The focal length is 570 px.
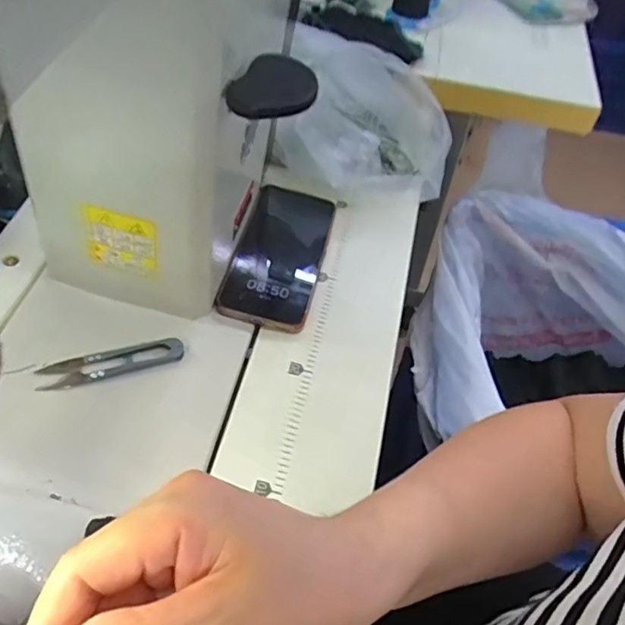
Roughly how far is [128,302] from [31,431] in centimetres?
12.2

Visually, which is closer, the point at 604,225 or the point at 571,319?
the point at 604,225

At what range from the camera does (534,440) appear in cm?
32.2

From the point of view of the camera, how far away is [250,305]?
473 millimetres

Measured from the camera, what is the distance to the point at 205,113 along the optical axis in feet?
1.044

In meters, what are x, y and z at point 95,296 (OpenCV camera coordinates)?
(-0.173, -0.013, 0.453)

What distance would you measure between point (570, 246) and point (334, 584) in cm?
77.1

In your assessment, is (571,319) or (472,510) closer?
(472,510)

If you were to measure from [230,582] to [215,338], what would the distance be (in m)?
0.283

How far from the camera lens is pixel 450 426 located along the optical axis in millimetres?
610

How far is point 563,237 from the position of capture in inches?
33.23

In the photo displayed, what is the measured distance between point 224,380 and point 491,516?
22.7 centimetres

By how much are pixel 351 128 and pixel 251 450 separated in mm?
315

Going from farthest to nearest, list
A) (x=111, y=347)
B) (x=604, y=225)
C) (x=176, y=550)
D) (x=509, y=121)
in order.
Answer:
(x=604, y=225)
(x=509, y=121)
(x=111, y=347)
(x=176, y=550)

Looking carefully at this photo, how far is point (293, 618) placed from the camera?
0.631 ft

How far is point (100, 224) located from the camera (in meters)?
0.388

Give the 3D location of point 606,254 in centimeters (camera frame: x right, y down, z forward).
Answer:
(43.4, -8.6, 84.1)

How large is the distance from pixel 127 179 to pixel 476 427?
258mm

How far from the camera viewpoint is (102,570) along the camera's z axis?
0.185 m

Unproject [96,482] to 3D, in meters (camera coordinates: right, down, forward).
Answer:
(-0.141, 0.111, 0.372)

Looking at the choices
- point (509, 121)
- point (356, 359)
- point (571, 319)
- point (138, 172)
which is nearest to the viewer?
point (138, 172)

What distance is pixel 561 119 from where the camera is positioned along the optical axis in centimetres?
72.0

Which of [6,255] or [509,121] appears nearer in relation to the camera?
[6,255]
